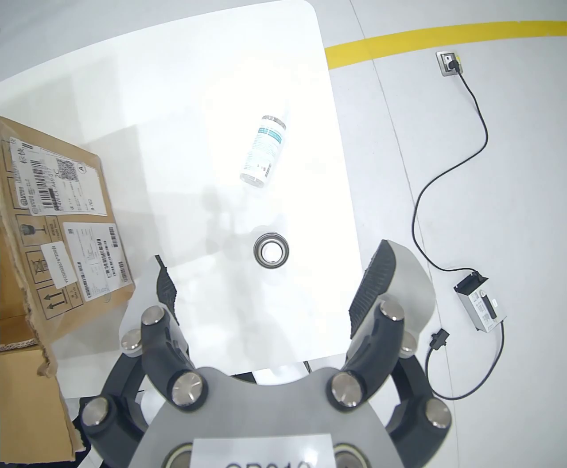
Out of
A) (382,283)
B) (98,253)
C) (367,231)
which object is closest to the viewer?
(382,283)

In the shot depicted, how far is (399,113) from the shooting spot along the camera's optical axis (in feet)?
3.129

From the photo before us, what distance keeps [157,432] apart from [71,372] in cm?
48.3

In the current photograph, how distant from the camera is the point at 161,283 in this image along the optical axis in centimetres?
9.5

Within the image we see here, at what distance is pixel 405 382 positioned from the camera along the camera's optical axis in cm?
7.0

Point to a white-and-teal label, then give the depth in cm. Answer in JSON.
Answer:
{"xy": [262, 151], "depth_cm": 30.1}

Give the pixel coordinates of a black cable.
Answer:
(487, 139)

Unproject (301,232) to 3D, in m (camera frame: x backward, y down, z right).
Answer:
(-0.348, 0.007, 0.040)

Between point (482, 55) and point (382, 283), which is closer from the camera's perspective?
point (382, 283)

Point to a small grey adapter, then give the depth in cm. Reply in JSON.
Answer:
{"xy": [480, 305], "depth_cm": 90.9}

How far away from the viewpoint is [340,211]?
34.8 cm

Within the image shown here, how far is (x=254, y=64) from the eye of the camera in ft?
1.093

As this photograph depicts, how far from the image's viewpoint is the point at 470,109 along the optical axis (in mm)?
967

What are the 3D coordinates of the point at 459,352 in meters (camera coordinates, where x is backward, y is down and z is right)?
(-0.957, 0.582, 0.869)

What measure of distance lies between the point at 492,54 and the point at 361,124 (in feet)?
2.863

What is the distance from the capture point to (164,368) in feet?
0.202

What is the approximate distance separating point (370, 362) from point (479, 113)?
1460 millimetres

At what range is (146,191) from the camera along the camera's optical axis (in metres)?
0.338

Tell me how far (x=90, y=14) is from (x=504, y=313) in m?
2.424

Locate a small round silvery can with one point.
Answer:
(270, 251)

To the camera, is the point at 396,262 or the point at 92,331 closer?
the point at 396,262
